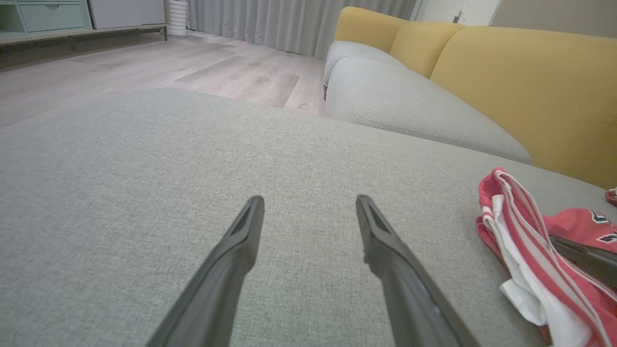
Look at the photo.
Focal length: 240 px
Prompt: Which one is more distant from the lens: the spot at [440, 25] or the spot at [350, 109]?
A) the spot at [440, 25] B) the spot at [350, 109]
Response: A) the spot at [440, 25]

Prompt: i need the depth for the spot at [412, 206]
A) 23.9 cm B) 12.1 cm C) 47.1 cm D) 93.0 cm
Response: A) 23.9 cm

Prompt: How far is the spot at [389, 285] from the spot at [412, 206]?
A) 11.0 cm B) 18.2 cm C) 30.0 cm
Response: B) 18.2 cm

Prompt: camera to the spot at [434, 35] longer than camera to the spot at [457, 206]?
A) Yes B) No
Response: A) Yes

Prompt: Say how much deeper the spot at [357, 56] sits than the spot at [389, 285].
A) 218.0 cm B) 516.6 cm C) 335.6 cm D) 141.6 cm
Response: D) 141.6 cm

